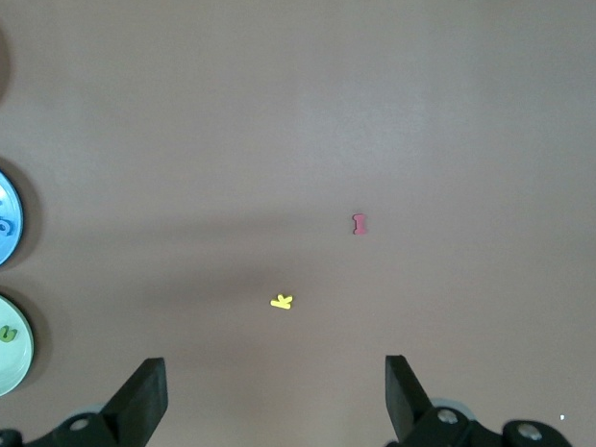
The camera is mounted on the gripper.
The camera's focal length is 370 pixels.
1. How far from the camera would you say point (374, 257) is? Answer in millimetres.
~605 mm
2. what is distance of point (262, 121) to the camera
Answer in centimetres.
~57.8 cm
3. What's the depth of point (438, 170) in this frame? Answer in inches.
~22.9 in
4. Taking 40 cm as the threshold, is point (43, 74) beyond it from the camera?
Yes
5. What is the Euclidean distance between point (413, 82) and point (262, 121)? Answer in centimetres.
~23.9 cm
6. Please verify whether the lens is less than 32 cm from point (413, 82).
No
